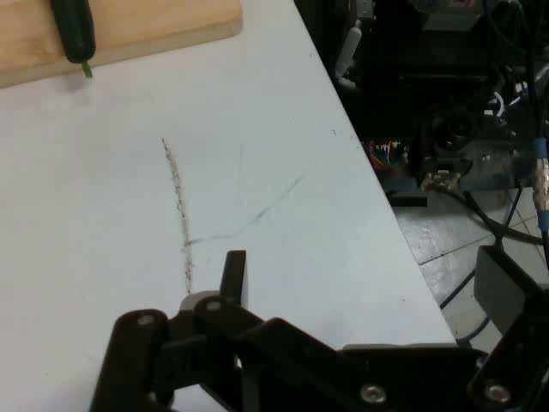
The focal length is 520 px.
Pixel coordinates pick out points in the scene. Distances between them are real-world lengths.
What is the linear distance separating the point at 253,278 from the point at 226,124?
10.5 centimetres

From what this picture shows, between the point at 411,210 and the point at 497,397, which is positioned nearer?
the point at 497,397

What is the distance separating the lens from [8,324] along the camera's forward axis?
11.56 inches

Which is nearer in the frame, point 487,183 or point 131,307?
point 131,307

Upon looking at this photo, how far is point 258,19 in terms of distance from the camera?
14.68 inches

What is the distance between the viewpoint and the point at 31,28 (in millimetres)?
336

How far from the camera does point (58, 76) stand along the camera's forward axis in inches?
13.58

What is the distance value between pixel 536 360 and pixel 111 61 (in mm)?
321

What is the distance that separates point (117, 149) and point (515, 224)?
1211 mm

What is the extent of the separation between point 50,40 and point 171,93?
0.270ft

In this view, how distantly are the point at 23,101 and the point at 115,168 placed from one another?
75mm

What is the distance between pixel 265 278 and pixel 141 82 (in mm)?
155

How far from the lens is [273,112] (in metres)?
0.351

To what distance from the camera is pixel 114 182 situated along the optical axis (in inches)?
12.81

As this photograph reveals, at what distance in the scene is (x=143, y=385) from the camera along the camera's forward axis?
0.342ft

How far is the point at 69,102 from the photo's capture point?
0.339 metres

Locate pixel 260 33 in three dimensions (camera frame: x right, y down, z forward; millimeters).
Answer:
(-10, -122, 369)

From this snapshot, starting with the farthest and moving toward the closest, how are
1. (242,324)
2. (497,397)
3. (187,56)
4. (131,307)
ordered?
(187,56) → (131,307) → (242,324) → (497,397)

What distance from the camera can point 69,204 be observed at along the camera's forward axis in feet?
1.045

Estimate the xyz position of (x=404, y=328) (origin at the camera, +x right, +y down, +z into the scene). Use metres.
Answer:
(0.078, 0.074, 0.313)

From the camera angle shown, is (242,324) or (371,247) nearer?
(242,324)

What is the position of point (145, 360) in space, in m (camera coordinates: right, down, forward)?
(-0.028, 0.033, 0.113)

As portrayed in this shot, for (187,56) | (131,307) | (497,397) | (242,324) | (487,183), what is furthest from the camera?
(487,183)
